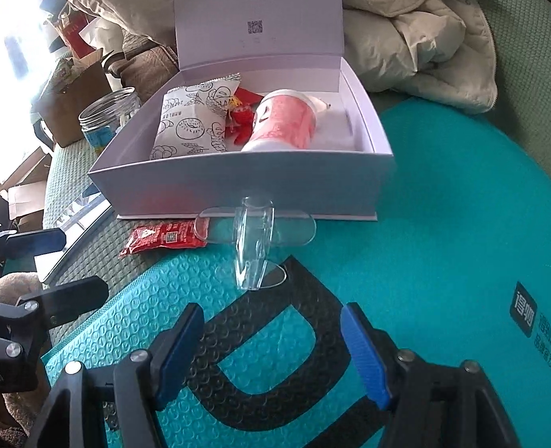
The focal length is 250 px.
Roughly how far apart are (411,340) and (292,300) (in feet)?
0.265

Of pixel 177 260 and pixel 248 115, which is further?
pixel 248 115

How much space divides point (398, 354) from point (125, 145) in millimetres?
255

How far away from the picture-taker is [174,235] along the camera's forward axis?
0.561 ft

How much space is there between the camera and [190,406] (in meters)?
0.108

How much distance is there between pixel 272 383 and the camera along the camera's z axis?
0.383ft

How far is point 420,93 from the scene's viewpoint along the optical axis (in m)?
0.281

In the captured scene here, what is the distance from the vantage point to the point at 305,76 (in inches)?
11.21

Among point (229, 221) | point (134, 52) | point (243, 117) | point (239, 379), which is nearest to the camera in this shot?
point (239, 379)

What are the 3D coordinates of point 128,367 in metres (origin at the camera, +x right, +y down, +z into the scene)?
(-0.048, 0.046, 0.060)

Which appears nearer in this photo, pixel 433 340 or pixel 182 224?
pixel 433 340

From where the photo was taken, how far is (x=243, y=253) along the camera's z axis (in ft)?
0.483

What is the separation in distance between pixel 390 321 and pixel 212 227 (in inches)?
5.38

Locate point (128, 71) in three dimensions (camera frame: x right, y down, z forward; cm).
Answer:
(-26.0, -28.1, 32.1)

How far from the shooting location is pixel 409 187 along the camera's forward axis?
190 mm

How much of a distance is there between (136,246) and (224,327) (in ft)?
0.314

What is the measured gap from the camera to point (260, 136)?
157 millimetres
